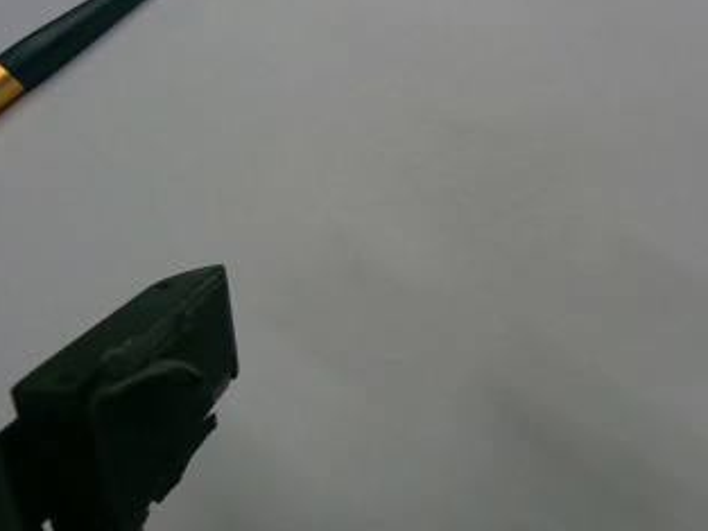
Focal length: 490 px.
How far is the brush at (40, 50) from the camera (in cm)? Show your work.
True size ~ 2.2 cm
Edges: (29, 35), (56, 71)
Apparent size = sqrt((56 - 29)**2 + (71 - 35)**2) = 45 px
Depth = focal length * true size / apparent size = 490 * 2.2 / 45 = 24.0 cm
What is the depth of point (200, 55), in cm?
24.8
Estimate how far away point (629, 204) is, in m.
0.184
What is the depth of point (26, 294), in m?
0.195
